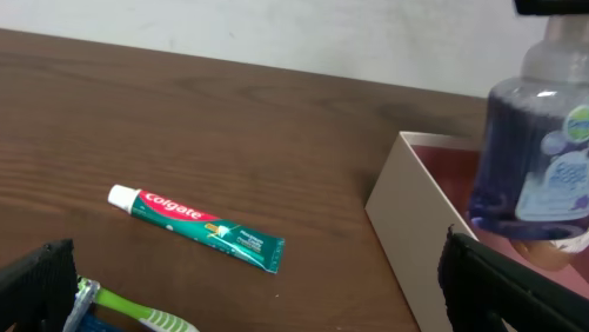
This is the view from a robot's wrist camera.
(1) Which way, left or right in the image, would the bottle located at (555, 112) be shoved if the tube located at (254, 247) were pushed straight into it? Format: JSON
Solution: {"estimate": "right"}
(2) If the tube is going to bump into the bottle located at (555, 112) by moving sideways, it has to move which way in the picture, right or left? Format: JSON
Solution: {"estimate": "right"}
